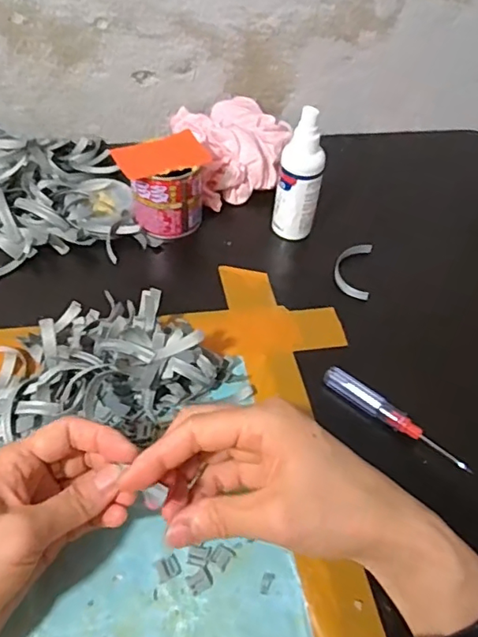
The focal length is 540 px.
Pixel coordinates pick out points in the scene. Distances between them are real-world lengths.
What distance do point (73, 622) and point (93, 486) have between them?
0.08 meters

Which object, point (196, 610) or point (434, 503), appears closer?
point (196, 610)

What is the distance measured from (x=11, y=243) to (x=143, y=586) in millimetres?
319

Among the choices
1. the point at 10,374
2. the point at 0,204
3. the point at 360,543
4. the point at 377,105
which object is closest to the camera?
the point at 360,543

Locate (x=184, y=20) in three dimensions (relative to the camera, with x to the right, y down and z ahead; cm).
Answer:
(-5.4, -29.6, 53.0)

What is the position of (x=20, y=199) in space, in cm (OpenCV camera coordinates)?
(-20.3, -11.1, 50.9)

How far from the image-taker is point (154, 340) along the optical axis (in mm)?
402

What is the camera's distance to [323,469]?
0.863 ft

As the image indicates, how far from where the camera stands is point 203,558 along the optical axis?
0.34m

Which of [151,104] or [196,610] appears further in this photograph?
[151,104]

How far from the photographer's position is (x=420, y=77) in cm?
61.3

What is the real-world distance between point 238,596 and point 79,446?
12.9 centimetres

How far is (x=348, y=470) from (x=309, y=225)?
0.30m

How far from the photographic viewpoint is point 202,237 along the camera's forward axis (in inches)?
22.12

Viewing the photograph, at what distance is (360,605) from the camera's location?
328 mm

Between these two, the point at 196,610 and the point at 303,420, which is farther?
the point at 196,610

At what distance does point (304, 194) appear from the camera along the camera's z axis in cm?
48.3

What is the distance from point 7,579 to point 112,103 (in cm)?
47.5

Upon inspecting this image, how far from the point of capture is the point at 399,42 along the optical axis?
58.1cm

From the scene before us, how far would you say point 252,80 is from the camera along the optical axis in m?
0.59

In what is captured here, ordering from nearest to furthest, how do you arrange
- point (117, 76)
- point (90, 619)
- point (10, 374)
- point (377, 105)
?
point (90, 619) → point (10, 374) → point (117, 76) → point (377, 105)

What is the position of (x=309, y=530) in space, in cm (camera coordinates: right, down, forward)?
(3.3, 10.0, 25.7)

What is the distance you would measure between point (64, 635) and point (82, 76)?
19.37 inches
